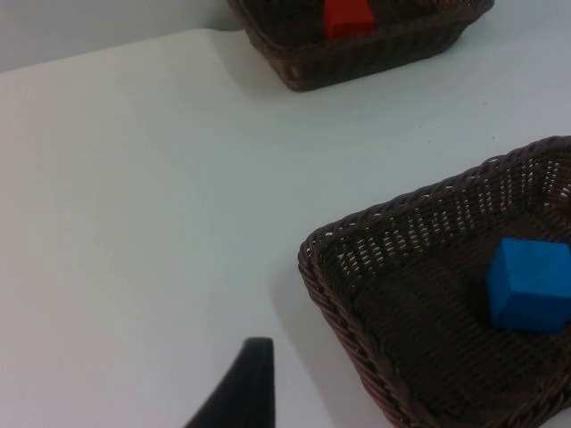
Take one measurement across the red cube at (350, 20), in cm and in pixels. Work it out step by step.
Physical size ≈ 5.9 cm
Edge pixels: (324, 20), (374, 20)
Size in pixels = 374 - 324 = 50 px
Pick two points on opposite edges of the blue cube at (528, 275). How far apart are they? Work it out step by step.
Physical size ≈ 6.8 cm
Edge pixels: (528, 241), (528, 329)
Size in pixels = 329 - 241 = 88 px
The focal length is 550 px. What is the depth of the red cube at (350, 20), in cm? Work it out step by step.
Depth = focal length * physical size / size in pixels = 550 * 5.9 / 50 = 64.9 cm
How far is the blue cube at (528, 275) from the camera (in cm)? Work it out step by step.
Depth = focal length * physical size / size in pixels = 550 * 6.8 / 88 = 42.5 cm
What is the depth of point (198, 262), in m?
0.492
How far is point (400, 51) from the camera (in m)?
0.648
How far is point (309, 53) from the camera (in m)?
0.585
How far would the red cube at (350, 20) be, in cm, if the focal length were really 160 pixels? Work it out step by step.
Depth = focal length * physical size / size in pixels = 160 * 5.9 / 50 = 18.9 cm
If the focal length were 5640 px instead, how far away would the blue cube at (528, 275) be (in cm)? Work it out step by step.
Depth = focal length * physical size / size in pixels = 5640 * 6.8 / 88 = 435.8 cm
